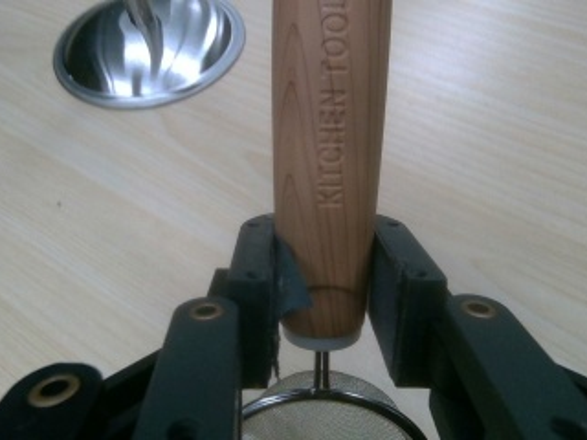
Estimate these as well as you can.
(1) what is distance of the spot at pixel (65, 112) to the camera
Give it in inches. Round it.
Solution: 11 inches
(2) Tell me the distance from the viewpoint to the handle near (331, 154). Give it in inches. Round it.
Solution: 3 inches
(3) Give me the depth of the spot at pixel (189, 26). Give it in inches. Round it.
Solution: 12 inches
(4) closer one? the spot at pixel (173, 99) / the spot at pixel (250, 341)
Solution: the spot at pixel (250, 341)
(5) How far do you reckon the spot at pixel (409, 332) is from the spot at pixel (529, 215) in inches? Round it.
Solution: 7 inches
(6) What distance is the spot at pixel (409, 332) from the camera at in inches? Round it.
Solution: 3 inches
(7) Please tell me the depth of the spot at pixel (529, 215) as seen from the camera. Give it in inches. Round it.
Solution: 9 inches
